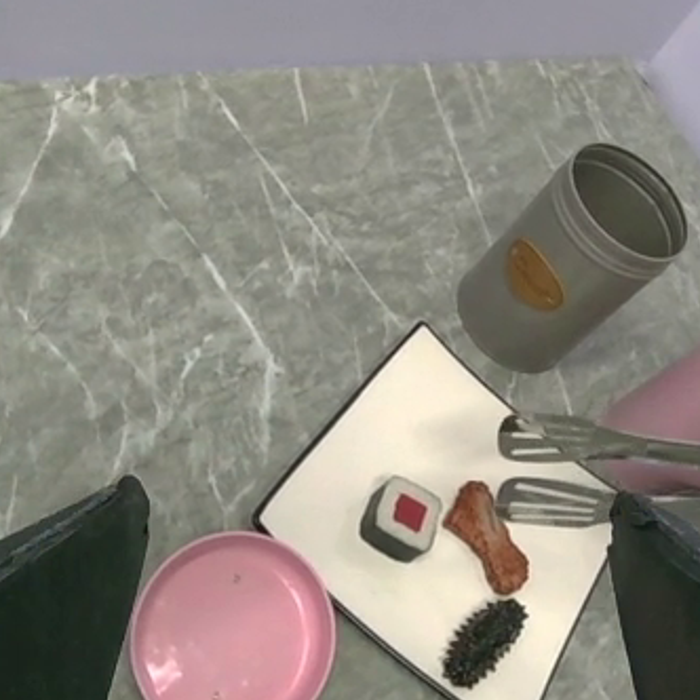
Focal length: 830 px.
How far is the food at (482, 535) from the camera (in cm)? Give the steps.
Real size ≈ 7.9 cm
Edge pixels: (457, 490), (514, 593)
Size in pixels = sqrt((514 - 457)^2 + (593 - 490)^2) = 118 px
Distance from the camera = focal length * real size / size in pixels = 830 * 7.9 / 118 = 55.6 cm
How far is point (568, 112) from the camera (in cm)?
87.7
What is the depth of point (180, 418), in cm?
51.7
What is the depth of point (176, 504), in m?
0.491
